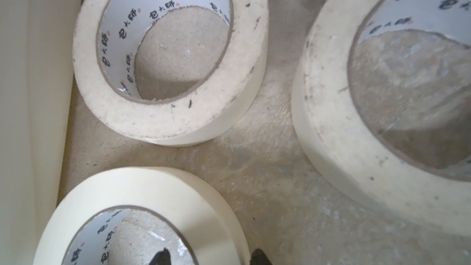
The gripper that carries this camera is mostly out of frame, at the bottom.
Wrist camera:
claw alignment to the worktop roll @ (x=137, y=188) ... left 3.7 cm and up 2.1 cm
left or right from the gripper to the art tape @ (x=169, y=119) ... left
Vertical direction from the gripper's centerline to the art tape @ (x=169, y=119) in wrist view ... up
